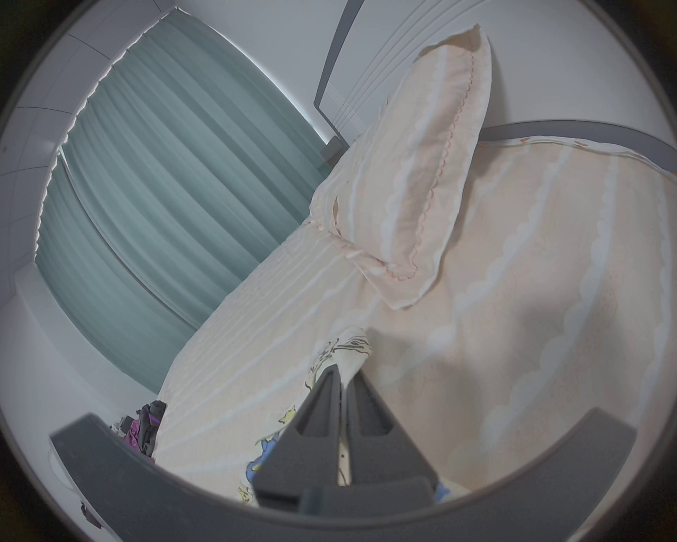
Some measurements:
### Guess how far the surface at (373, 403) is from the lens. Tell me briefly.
2.4 inches or so.

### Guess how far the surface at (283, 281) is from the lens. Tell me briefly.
17.9 inches or so.

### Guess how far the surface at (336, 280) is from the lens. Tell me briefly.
10.8 inches or so.

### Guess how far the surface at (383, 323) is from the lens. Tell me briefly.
6.6 inches or so.

